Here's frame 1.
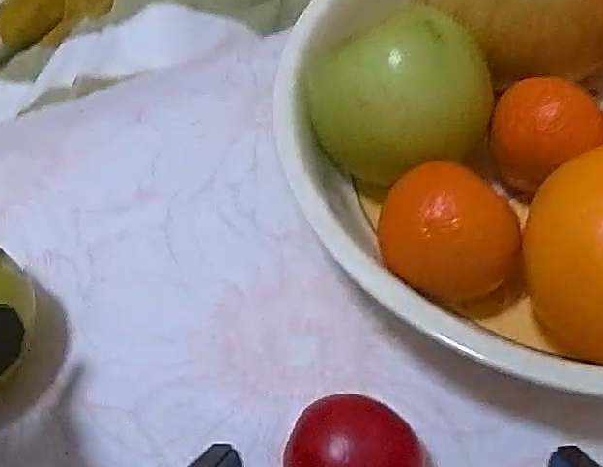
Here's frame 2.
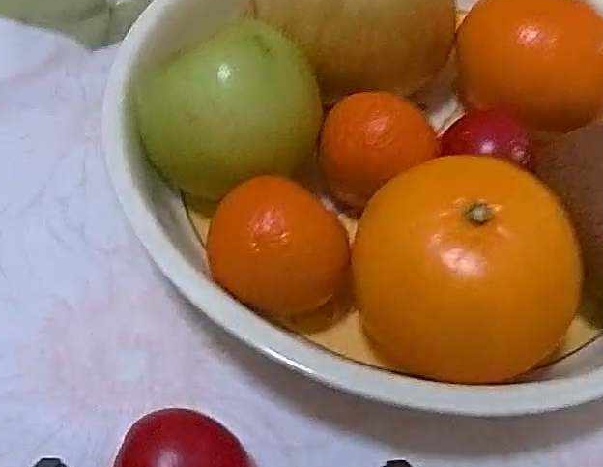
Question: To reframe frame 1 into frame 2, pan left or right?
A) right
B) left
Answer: A

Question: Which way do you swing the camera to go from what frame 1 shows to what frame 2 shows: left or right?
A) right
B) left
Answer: A

